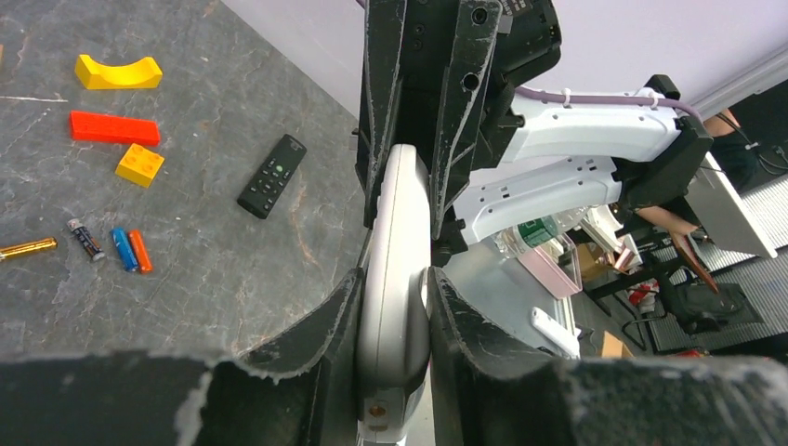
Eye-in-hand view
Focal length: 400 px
**Question:** Hey, is the orange battery @ <135, 236> within 30 in of your fingertips right now?
**Answer:** yes

**Question:** Left or right of the gripper: the black remote?
**Answer:** From what I can see, left.

